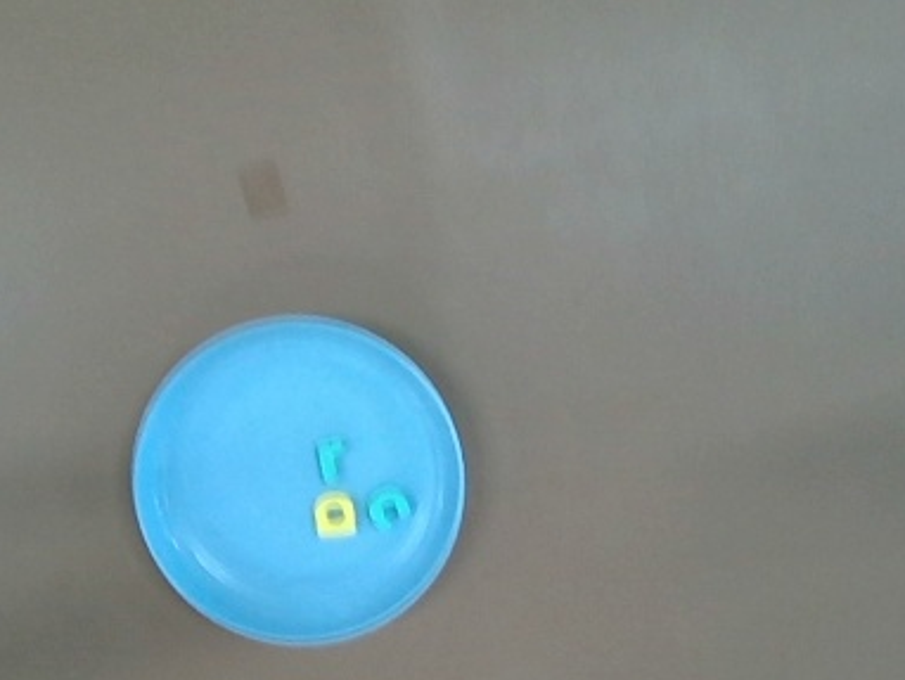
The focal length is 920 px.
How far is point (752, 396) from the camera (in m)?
0.565
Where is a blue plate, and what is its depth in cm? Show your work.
Pixel: (299, 463)
Opposite edges: (133, 479), (463, 479)
Span in the image = 463 − 133 = 330 px
Actual span ≈ 19.7 cm
Distance from the camera = focal length × actual span / span in the image = 920 × 19.7 / 330 = 54.9 cm
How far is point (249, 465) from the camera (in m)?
0.564
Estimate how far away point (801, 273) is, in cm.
55.4
